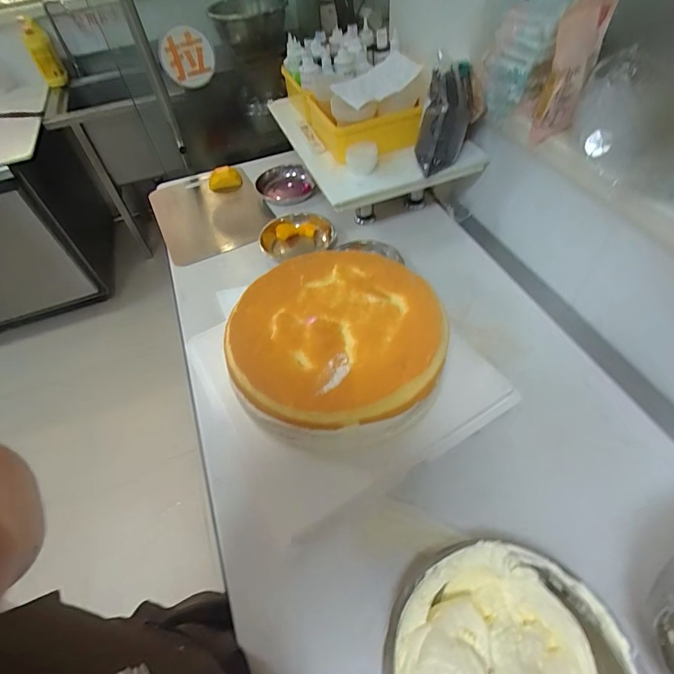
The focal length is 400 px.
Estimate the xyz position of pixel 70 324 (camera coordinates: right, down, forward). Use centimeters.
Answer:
(-138.7, -6.8, 208.4)

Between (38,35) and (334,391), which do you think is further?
(38,35)

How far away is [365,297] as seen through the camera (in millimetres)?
536

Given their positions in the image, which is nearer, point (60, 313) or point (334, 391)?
point (334, 391)

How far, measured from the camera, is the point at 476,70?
83.0cm

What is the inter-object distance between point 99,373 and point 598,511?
74.04 inches

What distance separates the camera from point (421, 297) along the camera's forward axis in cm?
53.1

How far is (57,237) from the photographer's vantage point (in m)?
1.692

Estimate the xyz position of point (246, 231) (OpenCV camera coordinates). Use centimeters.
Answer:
(-28.8, -33.6, 126.9)

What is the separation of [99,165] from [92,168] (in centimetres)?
5.8

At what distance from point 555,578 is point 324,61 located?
121.2 centimetres

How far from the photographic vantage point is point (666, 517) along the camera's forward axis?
593mm

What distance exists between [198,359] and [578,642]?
2.013 ft

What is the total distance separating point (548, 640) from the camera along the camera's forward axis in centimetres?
46.8

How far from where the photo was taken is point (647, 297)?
67.3 centimetres

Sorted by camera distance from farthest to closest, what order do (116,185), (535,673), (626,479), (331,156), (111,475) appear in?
1. (116,185)
2. (111,475)
3. (331,156)
4. (626,479)
5. (535,673)

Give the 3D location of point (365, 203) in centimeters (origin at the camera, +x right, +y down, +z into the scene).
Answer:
(6.5, -30.4, 91.0)

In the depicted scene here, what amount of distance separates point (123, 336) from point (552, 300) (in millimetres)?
1921

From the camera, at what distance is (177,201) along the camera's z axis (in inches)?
51.45

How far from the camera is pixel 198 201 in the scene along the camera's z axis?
1.291 meters

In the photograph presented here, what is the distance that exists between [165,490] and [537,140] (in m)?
1.577

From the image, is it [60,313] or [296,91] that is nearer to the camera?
[296,91]

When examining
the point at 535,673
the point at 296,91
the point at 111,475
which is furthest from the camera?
the point at 111,475
